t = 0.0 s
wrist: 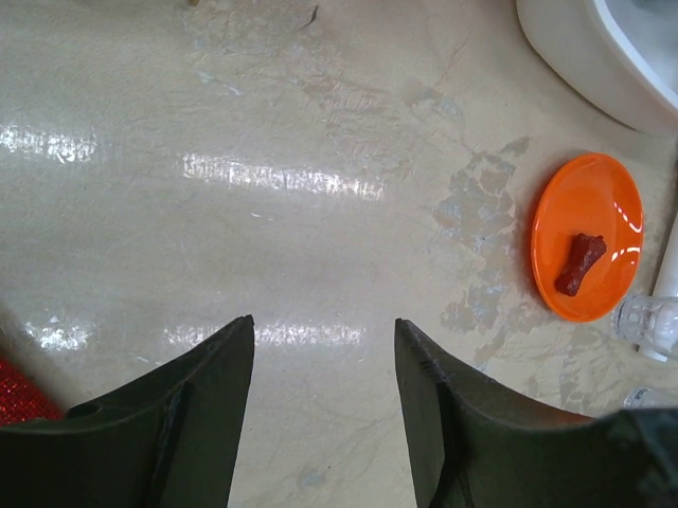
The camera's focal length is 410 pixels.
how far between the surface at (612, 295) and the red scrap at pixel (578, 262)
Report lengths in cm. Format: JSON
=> {"value_cm": 6.6}
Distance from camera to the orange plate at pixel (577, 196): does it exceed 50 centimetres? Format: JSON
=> {"value": false}
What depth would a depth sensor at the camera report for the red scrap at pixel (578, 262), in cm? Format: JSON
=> {"value_cm": 36.2}
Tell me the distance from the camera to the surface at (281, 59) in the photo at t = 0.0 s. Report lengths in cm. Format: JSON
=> {"value_cm": 25.2}
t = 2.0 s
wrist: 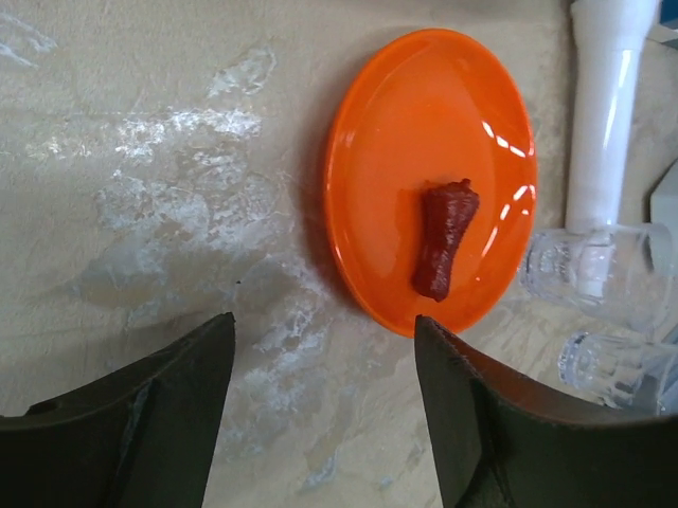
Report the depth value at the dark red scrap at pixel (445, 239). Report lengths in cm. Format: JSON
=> {"value_cm": 20.5}
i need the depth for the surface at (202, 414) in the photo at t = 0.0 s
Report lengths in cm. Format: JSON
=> {"value_cm": 9.2}
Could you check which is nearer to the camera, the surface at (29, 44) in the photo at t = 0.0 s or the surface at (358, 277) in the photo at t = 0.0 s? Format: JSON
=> {"value": "surface at (29, 44) in the photo at t = 0.0 s"}
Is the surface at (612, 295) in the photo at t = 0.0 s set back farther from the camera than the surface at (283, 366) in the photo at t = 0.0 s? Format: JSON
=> {"value": true}
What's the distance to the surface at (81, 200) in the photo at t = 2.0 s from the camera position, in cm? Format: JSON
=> {"value_cm": 13.3}
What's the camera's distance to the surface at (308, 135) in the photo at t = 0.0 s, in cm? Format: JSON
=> {"value_cm": 26.5}
